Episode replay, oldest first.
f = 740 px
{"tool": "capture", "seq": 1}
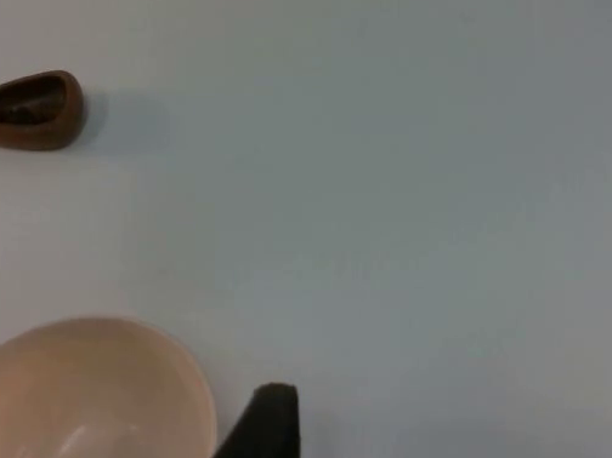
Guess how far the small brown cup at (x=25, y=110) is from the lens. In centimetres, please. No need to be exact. 61
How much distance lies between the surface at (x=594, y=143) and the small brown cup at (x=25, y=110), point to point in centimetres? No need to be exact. 44
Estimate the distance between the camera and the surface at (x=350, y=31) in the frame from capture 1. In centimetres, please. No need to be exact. 66
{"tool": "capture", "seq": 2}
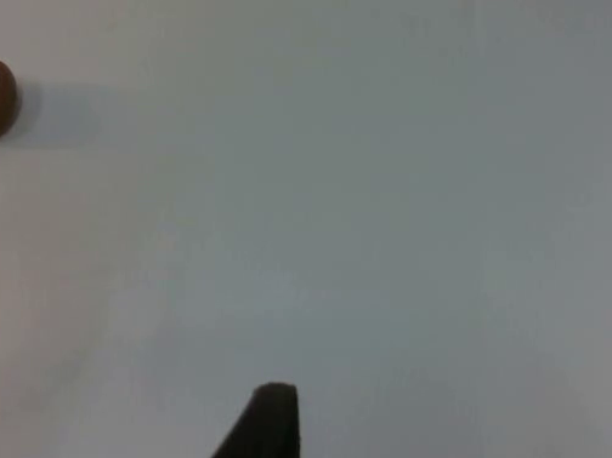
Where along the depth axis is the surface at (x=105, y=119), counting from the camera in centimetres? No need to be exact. 58
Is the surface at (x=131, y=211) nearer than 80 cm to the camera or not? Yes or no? Yes
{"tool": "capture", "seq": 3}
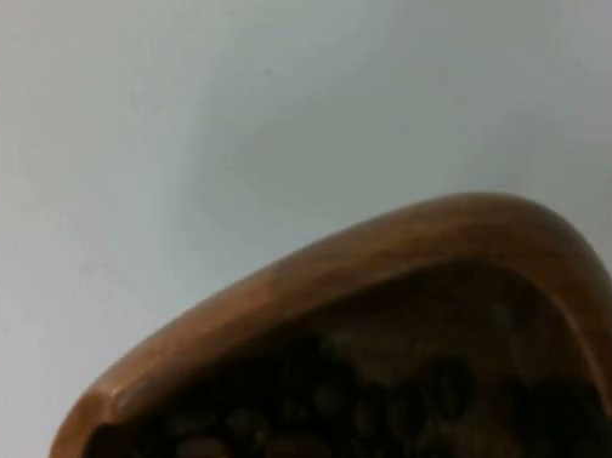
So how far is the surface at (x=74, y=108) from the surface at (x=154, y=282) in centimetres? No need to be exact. 6
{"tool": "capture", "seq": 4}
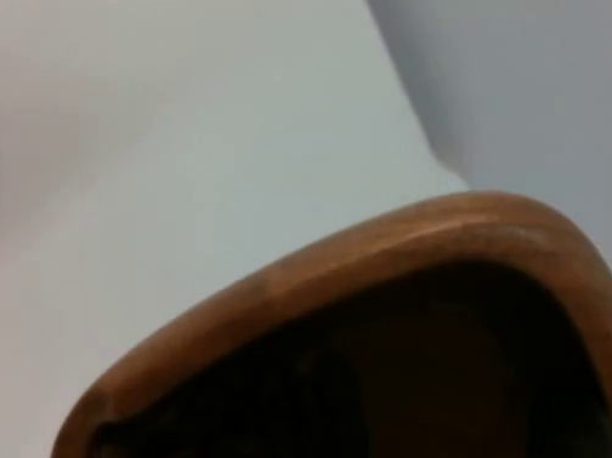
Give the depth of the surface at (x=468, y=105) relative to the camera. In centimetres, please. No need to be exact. 60
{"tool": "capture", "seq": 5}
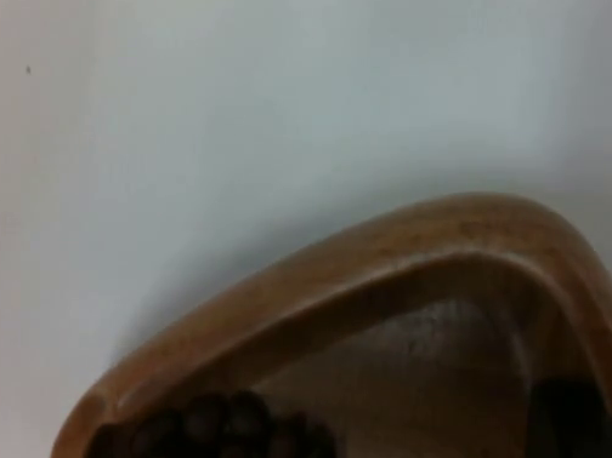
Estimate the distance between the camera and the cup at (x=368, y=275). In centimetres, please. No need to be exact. 11
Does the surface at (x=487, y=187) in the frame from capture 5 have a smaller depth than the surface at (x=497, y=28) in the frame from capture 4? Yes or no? Yes
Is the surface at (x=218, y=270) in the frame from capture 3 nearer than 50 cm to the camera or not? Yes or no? Yes
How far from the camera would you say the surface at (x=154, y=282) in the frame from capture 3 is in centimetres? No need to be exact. 23
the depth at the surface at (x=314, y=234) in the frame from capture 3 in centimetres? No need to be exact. 23
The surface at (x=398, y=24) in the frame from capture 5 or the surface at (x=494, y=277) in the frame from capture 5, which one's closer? surface at (x=494, y=277) in the frame from capture 5
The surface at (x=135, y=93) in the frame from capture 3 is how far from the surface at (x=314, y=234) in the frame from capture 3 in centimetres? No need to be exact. 7
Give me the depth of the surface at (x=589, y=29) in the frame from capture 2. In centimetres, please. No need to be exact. 64
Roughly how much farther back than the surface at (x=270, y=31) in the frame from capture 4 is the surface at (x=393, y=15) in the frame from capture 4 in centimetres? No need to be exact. 10
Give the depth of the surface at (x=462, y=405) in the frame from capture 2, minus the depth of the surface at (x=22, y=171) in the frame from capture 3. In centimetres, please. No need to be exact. 18
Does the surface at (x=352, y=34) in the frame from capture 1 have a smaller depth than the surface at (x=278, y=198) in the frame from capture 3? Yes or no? No
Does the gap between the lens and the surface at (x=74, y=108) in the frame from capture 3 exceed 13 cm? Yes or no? Yes
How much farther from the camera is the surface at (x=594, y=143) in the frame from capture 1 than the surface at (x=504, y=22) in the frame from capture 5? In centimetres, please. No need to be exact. 40
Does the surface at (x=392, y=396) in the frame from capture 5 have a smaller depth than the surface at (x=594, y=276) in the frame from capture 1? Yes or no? Yes
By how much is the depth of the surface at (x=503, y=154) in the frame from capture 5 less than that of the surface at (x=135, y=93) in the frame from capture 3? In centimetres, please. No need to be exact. 10
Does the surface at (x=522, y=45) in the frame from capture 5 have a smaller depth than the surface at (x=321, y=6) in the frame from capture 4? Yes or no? Yes
